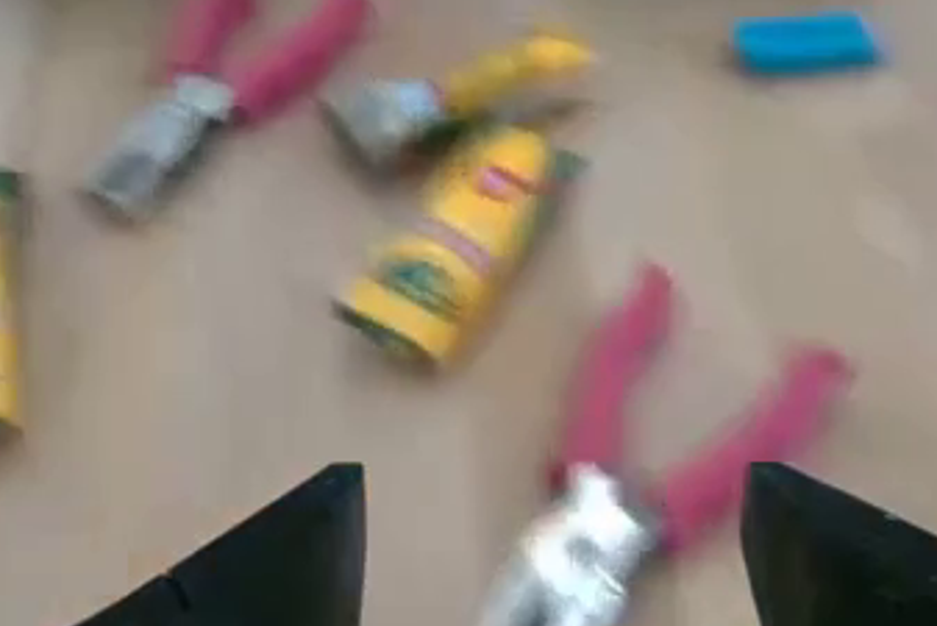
Which side edge of the image, left or right, would the blue eraser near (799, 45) reach first if pushed sideways along the shortest route out?

Right.

A card covers exactly one half of the image, left or right. Which half must it be if the blue eraser is hidden?

Right.

